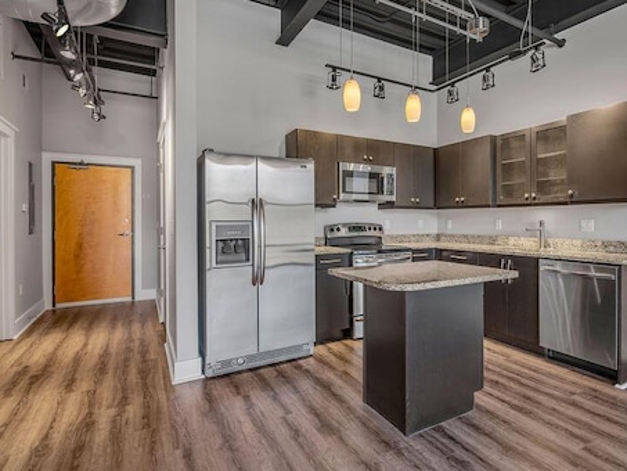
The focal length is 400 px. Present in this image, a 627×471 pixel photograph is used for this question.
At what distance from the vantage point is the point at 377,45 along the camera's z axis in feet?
16.7

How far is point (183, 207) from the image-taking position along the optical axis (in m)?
3.48

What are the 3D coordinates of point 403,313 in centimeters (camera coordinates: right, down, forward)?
(55, 46, 233)

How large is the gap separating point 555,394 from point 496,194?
7.50ft

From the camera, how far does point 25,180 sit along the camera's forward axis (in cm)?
543

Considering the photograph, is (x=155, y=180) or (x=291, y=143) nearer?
(x=291, y=143)

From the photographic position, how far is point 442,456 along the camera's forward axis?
2164 millimetres

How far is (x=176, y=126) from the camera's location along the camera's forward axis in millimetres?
3377

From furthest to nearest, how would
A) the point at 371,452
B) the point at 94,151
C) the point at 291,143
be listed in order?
the point at 94,151 → the point at 291,143 → the point at 371,452

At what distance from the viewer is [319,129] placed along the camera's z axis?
15.8ft

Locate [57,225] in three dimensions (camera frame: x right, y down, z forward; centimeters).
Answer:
(-368, -17, 634)

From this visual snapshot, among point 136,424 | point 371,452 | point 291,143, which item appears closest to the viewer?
point 371,452

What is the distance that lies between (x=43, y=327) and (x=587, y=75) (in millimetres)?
6719

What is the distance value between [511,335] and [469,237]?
152cm

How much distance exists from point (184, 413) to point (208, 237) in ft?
4.28

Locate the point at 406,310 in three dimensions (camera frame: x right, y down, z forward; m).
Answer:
(0.56, 0.44, 2.32)

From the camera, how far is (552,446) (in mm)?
2162

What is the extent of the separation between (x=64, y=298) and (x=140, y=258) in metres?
1.13

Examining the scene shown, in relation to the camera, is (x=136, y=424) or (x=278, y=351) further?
(x=278, y=351)

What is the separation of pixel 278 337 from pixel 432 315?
5.64 feet

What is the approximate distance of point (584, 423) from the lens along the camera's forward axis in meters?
2.38

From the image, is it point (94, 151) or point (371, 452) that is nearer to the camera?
point (371, 452)

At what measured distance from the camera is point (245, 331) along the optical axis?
3.57 metres
